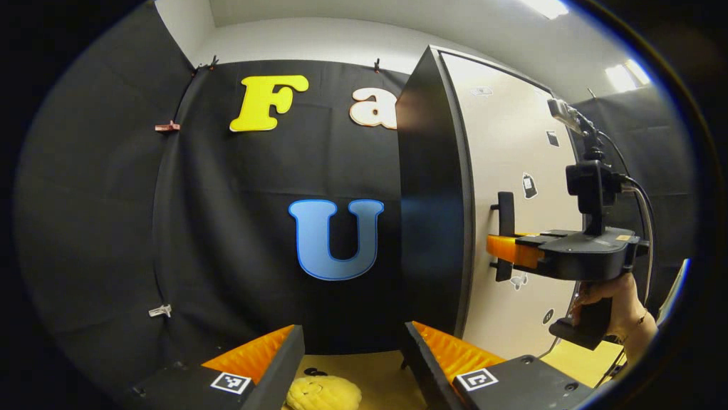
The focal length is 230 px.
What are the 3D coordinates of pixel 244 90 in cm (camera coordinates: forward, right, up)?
(72.1, -46.7, 53.9)

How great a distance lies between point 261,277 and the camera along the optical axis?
0.653 metres

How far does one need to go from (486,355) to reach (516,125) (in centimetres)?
44.4

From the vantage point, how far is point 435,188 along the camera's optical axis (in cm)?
42.2

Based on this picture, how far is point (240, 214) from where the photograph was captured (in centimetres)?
66.1

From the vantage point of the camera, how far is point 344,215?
0.742m

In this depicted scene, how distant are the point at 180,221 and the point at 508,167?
3.057 ft

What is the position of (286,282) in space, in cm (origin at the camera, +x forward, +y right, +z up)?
(67.1, -25.3, -28.3)

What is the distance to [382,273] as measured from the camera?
0.749 m

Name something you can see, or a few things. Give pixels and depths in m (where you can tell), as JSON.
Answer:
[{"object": "tall cabinet", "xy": [432, 202], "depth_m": 0.442}, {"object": "wooden table", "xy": [387, 401]}, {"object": "black door handle", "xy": [504, 205], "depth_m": 0.276}, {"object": "pale door", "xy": [515, 173], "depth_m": 0.335}]

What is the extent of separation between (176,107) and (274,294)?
938mm

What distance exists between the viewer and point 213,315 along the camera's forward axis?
0.585 metres

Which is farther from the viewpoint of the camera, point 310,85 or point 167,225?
point 310,85

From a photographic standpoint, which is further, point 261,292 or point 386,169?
point 386,169

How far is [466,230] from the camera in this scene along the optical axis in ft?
1.036

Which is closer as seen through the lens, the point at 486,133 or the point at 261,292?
the point at 486,133

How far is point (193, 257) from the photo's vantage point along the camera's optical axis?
599 mm

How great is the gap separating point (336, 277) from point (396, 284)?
8.56 inches
